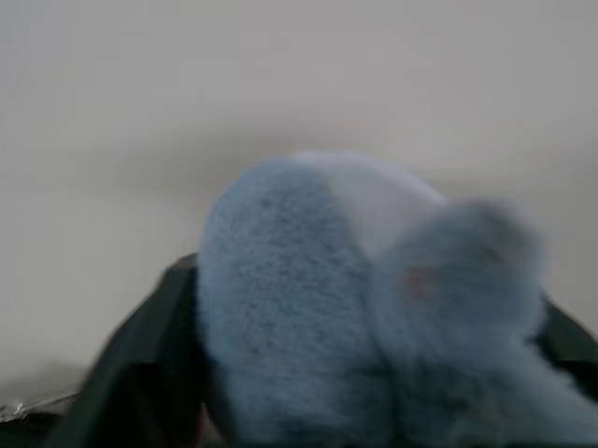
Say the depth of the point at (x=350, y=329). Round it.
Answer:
Roughly 0.06 m
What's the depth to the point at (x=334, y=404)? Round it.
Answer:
Roughly 0.06 m
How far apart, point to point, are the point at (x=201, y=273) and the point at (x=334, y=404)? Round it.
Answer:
Roughly 0.03 m
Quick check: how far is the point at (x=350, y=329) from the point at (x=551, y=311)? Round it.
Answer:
Roughly 0.04 m
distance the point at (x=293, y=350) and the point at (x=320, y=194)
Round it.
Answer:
Roughly 0.03 m
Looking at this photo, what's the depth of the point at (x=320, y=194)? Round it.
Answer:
Roughly 0.07 m
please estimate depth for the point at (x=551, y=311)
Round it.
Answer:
Roughly 0.06 m
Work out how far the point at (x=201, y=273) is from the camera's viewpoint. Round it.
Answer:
Roughly 0.07 m
